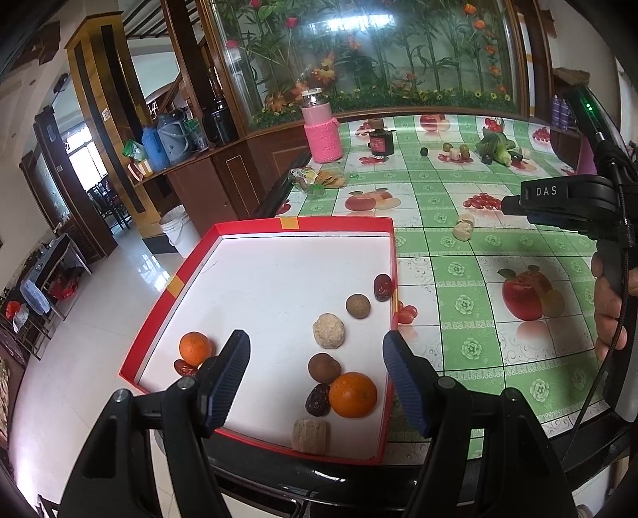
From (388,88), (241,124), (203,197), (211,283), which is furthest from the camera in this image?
(203,197)

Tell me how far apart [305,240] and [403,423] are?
0.246 metres

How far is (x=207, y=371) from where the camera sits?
0.079m

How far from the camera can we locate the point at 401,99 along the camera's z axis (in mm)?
1088

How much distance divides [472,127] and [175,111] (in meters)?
1.813

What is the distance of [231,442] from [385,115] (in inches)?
55.84

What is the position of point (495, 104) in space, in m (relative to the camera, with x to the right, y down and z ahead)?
(1.068, -0.984, 0.923)

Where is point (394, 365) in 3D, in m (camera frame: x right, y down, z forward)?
(0.032, 0.040, 0.093)

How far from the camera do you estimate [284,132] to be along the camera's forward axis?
127.5cm

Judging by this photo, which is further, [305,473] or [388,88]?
[388,88]

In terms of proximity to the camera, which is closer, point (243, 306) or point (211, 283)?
point (243, 306)

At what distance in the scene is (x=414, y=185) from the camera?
0.394m

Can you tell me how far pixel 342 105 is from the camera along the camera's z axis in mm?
1179

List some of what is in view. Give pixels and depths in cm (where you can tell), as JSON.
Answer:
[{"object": "beige ball", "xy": [328, 330], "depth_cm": 19.8}, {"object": "beige cake", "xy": [310, 436], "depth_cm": 13.7}, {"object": "red tray", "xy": [390, 256]}]

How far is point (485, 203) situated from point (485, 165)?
0.193 meters

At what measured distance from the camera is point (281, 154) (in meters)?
1.376

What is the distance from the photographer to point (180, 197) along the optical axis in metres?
1.506

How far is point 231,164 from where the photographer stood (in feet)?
4.500
